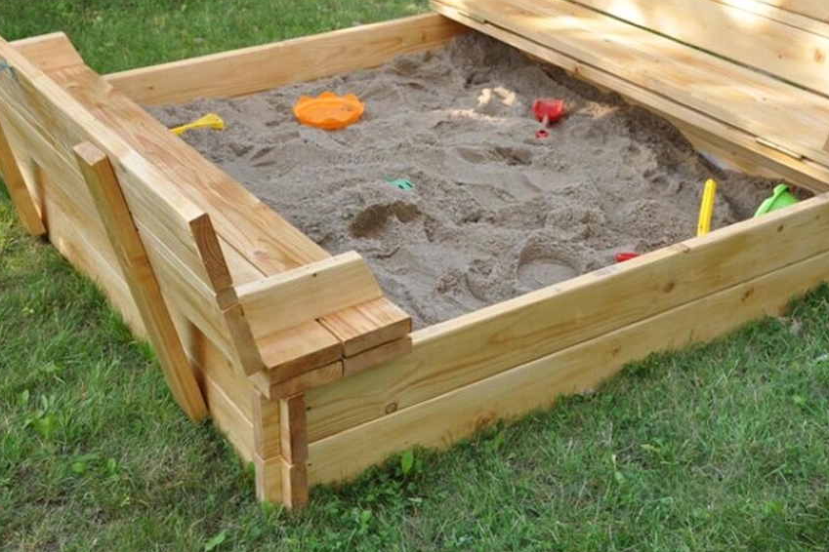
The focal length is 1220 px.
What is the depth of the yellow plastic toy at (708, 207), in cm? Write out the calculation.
Edge pixels: (710, 178), (702, 236)
True size ~ 18.1 cm
Size in pixels = sqrt((710 - 702)**2 + (236 - 178)**2) = 59 px
Distance = focal length * true size / size in pixels = 1220 * 18.1 / 59 = 374.3 cm
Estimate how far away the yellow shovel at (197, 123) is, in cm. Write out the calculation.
Edge pixels: (170, 129), (225, 122)
True size ~ 19.4 cm
Size in pixels = sqrt((225 - 170)**2 + (129 - 122)**2) = 55 px
Distance = focal length * true size / size in pixels = 1220 * 19.4 / 55 = 430.3 cm
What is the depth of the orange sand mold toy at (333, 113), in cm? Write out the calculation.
Edge pixels: (292, 110), (365, 110)
True size ~ 26.3 cm
Size in pixels = 365 - 292 = 73 px
Distance = focal length * true size / size in pixels = 1220 * 26.3 / 73 = 439.5 cm
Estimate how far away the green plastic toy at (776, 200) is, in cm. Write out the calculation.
Edge pixels: (753, 215), (798, 199)
True size ~ 14.8 cm
Size in pixels = sqrt((798 - 753)**2 + (215 - 199)**2) = 48 px
Distance = focal length * true size / size in pixels = 1220 * 14.8 / 48 = 376.2 cm
